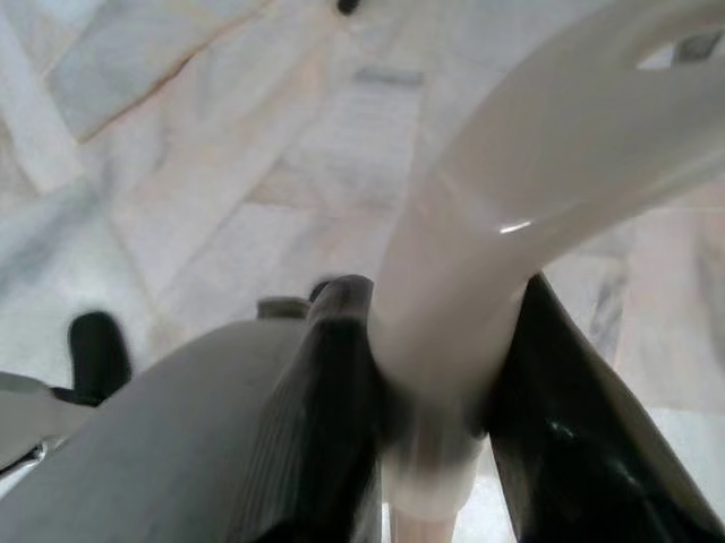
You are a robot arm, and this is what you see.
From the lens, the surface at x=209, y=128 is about 0.613 m away.
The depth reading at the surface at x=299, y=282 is 0.615 m.
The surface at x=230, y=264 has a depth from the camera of 0.614 m.
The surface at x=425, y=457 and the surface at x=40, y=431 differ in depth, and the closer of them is the surface at x=425, y=457.
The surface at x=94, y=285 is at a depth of 0.623 m.
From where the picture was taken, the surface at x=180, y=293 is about 0.617 m away.
